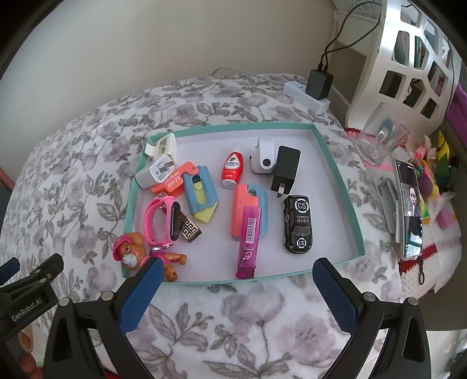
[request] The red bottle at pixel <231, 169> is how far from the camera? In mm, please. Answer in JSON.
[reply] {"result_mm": 238}
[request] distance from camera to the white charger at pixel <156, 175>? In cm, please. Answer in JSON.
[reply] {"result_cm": 21.6}
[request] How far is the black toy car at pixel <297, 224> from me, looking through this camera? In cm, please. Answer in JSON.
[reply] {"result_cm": 19.4}
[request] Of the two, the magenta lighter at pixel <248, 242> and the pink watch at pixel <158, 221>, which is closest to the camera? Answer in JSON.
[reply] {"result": "magenta lighter"}
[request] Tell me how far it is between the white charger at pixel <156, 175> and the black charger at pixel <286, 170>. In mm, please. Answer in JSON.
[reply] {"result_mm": 167}
